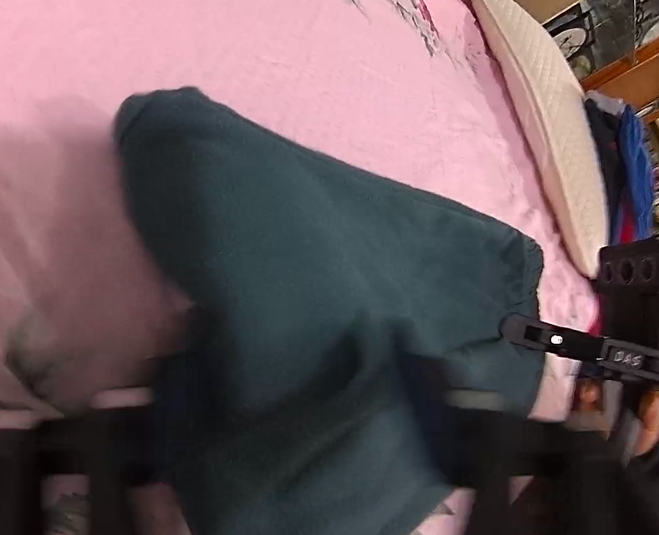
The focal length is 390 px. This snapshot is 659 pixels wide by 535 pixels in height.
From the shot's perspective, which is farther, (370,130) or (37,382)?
(370,130)

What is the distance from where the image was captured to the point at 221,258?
0.104 meters

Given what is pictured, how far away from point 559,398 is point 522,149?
482mm

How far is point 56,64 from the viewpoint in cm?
10.6

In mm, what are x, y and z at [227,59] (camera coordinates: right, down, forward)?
(-50, -102, 170)

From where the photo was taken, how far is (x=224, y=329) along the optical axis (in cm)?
10.1

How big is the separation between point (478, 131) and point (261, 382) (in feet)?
1.466

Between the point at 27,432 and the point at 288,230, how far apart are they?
0.299 ft

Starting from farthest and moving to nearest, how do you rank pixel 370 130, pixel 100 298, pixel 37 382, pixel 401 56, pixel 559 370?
pixel 559 370, pixel 401 56, pixel 370 130, pixel 100 298, pixel 37 382

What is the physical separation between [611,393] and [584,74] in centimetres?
219.6

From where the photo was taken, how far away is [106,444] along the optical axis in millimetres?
63

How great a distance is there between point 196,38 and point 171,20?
0.016m

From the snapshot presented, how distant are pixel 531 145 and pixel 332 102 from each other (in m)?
0.598

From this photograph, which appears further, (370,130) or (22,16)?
(370,130)

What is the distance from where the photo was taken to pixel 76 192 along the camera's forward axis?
0.348 feet

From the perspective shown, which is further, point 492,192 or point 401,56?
point 492,192

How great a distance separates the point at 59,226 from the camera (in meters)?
0.100

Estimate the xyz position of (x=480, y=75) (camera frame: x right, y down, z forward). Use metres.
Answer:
(0.298, -0.358, 0.651)

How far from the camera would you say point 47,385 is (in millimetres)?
85

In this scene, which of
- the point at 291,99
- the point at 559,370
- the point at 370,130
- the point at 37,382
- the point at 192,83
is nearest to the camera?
the point at 37,382

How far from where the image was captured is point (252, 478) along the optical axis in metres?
0.095

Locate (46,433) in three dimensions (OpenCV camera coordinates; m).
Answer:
(-0.060, 0.039, 0.064)

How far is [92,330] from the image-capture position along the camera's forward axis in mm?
100
